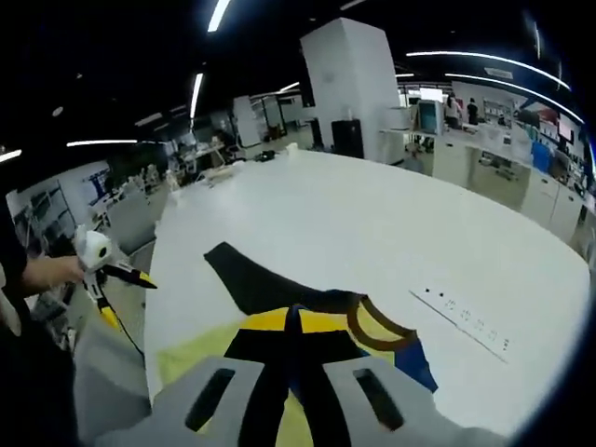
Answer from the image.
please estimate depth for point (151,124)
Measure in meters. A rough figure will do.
Around 3.96 m

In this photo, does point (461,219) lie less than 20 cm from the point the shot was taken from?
No

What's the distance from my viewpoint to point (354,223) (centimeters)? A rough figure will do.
Around 55 cm

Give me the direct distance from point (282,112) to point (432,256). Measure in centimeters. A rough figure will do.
Around 602 cm

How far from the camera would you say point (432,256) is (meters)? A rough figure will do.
Around 0.37 m

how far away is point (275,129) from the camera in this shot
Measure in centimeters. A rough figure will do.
Around 558 cm

